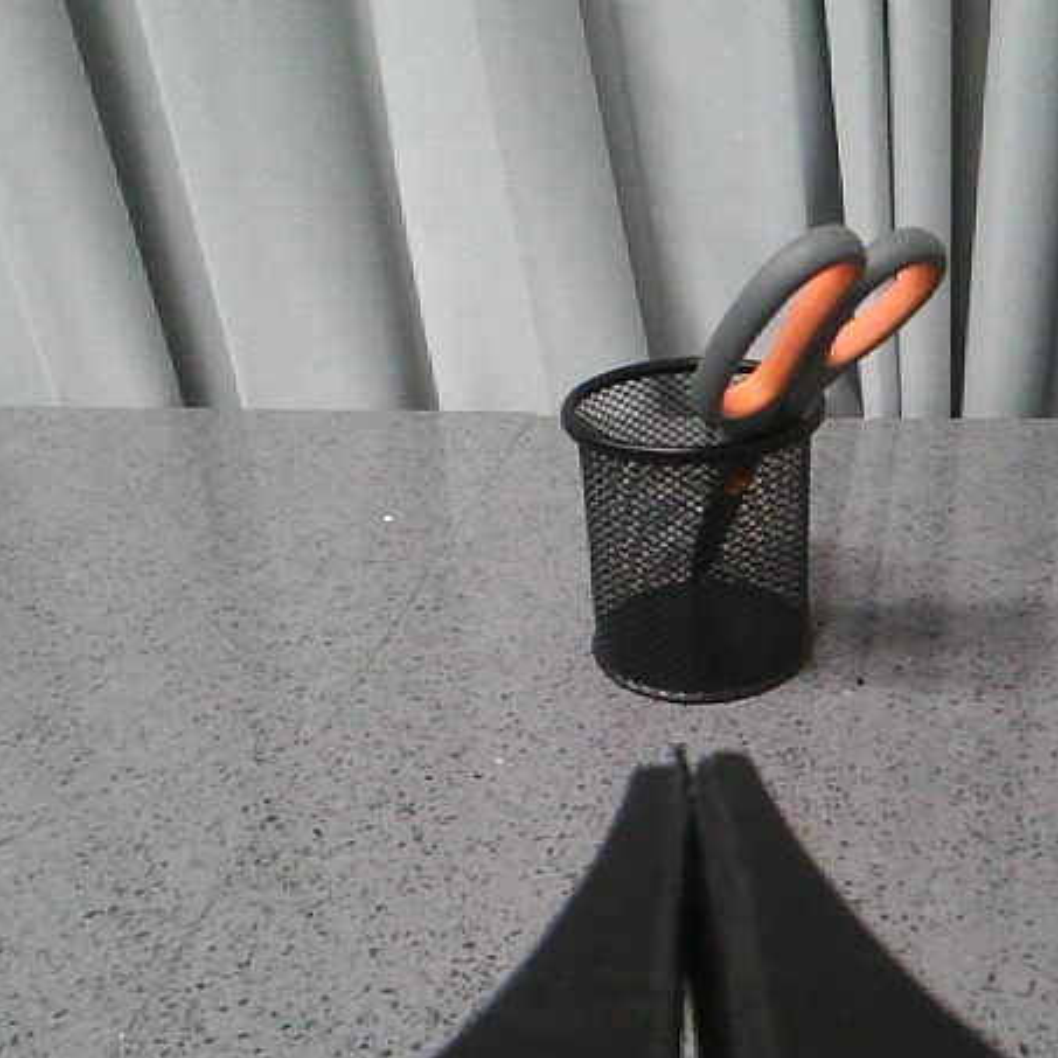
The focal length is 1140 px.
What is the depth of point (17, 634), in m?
0.450
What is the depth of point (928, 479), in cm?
55.0
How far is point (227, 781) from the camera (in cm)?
36.6
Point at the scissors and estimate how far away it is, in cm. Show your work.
Pixel: (823, 269)
Edges: (708, 419), (898, 229)
Apparent size = √((898 - 708)² + (419 - 229)²) = 269 px
Real size ≈ 7.4 cm
Distance from the camera = focal length × real size / apparent size = 1140 × 7.4 / 269 = 31.4 cm
